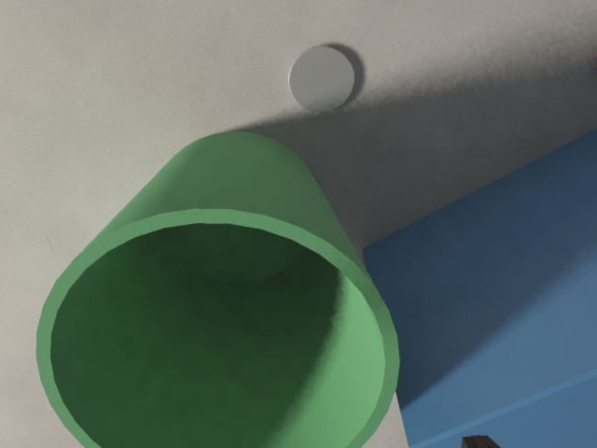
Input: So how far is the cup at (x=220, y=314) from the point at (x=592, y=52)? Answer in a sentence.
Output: It comes to 131 mm.
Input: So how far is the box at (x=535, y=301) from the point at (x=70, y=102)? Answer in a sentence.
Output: It comes to 137 mm.
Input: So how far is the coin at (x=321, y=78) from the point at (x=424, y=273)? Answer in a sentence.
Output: It comes to 62 mm.
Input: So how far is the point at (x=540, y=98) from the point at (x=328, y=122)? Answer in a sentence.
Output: It comes to 61 mm.
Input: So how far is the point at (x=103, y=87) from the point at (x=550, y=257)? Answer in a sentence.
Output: It comes to 130 mm.
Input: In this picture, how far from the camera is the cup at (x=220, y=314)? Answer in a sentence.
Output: It's roughly 201 mm from the lens.
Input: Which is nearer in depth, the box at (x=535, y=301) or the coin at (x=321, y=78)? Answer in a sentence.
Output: The box is closer to the camera.
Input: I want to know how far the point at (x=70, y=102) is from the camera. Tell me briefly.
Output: Approximately 189 mm.
